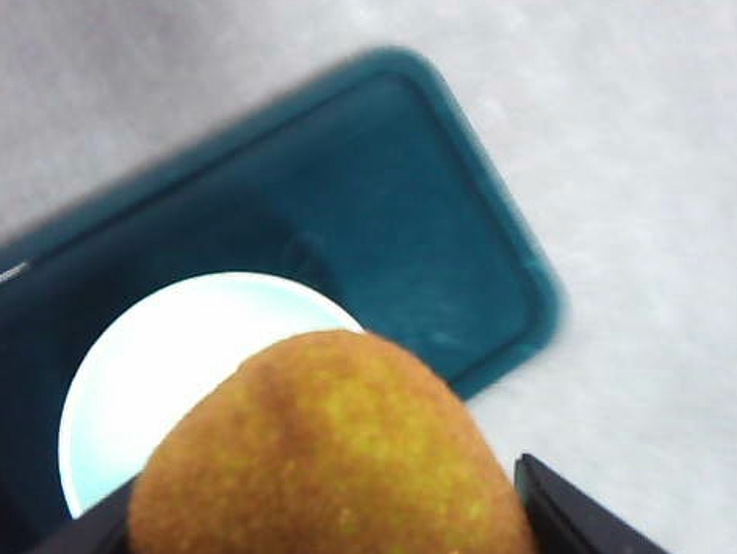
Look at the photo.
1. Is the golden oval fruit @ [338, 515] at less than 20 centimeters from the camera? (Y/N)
Y
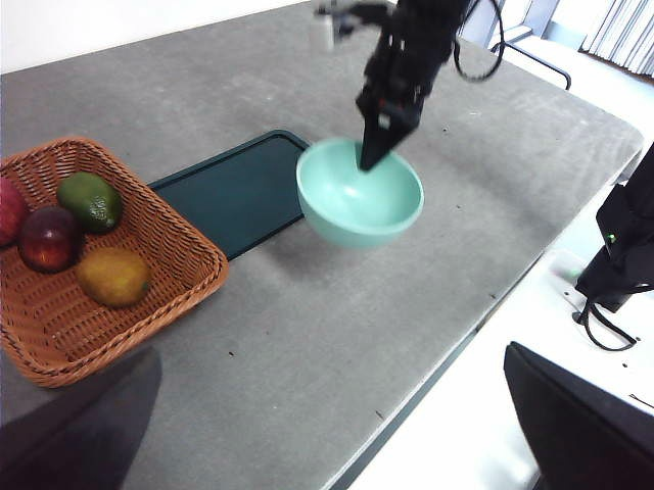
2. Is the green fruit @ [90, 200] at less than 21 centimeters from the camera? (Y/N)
N
